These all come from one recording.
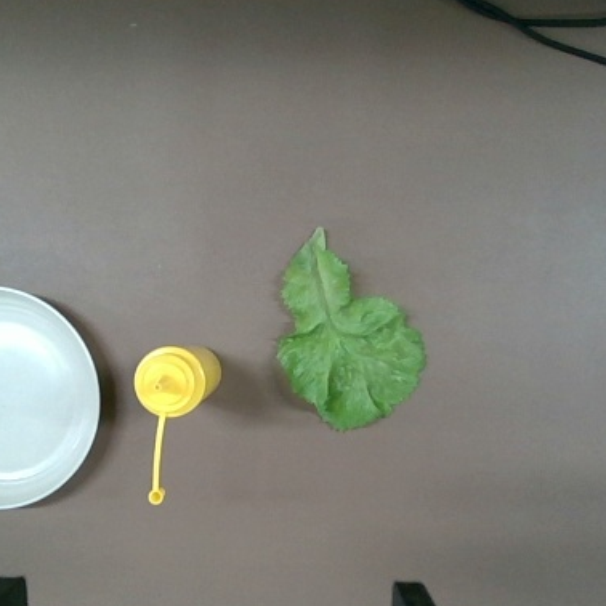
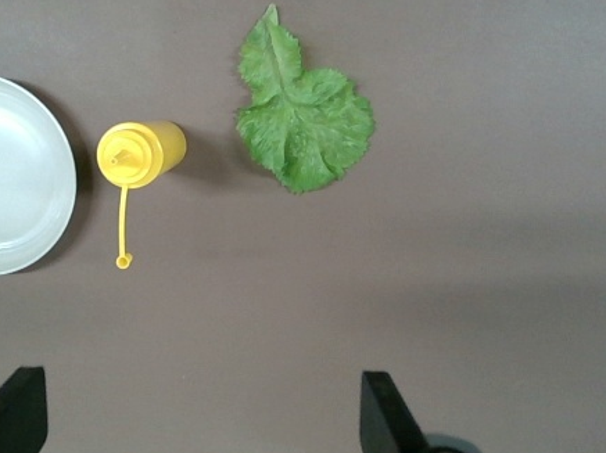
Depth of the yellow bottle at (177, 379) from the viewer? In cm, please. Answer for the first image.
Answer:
40.3 centimeters
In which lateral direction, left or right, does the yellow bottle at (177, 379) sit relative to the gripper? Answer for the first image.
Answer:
left
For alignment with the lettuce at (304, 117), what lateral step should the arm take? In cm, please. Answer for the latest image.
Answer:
right: 7.1 centimeters
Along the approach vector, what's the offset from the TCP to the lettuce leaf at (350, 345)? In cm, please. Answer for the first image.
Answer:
37.5 centimeters
